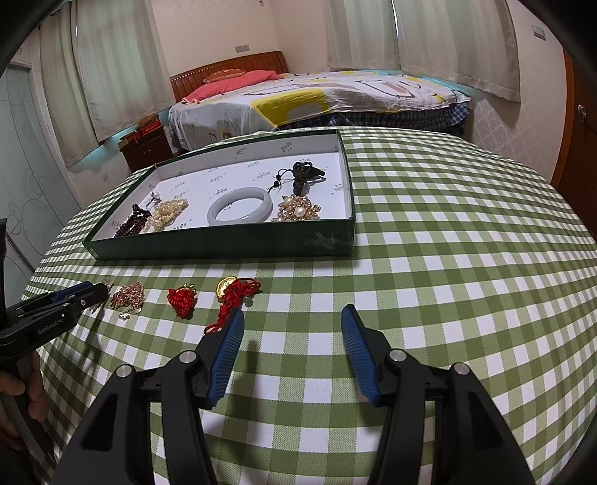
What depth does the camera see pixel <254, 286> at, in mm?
158mm

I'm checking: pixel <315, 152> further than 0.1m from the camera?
Yes

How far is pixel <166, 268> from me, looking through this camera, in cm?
19.6cm

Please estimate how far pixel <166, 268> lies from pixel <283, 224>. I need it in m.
0.127m

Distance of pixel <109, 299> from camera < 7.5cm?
No

